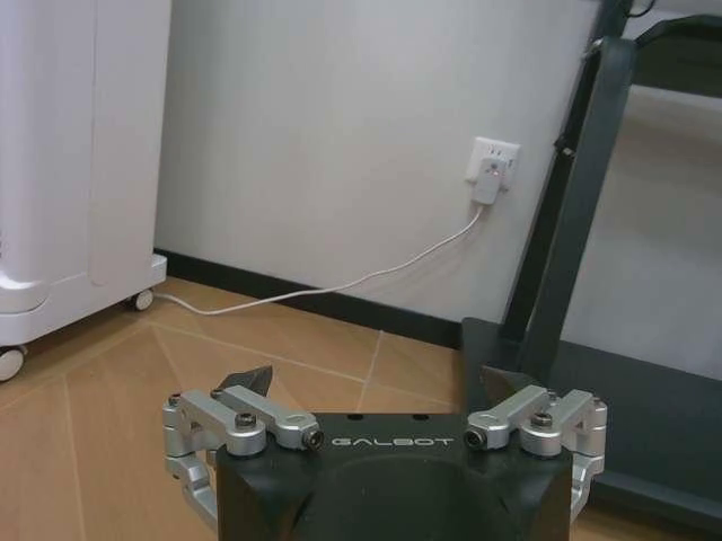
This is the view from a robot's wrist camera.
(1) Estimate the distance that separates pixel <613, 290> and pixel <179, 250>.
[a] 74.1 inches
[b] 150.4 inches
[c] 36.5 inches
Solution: c
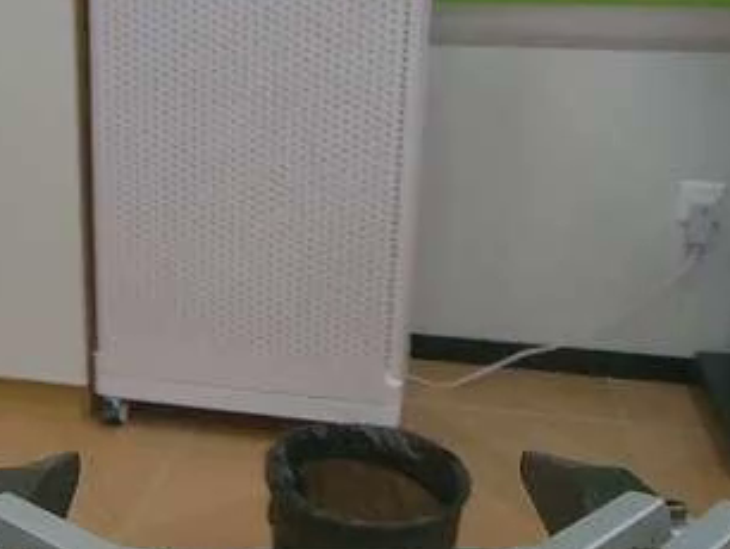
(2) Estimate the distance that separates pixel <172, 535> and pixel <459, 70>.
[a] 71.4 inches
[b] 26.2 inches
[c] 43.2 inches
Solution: c
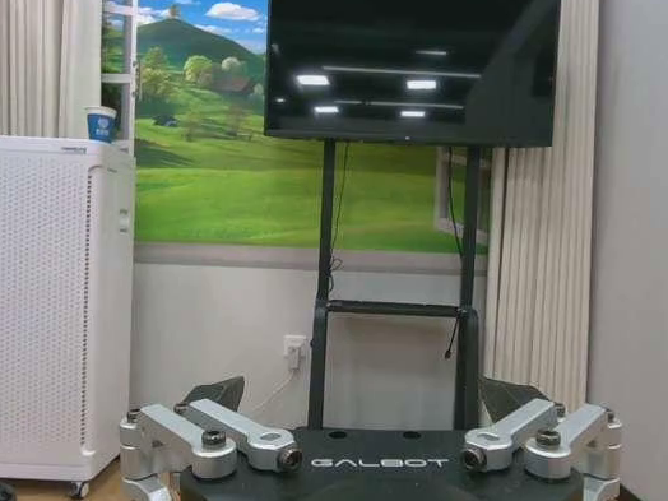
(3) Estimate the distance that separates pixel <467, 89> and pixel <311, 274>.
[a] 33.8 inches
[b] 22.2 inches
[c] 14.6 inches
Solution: a
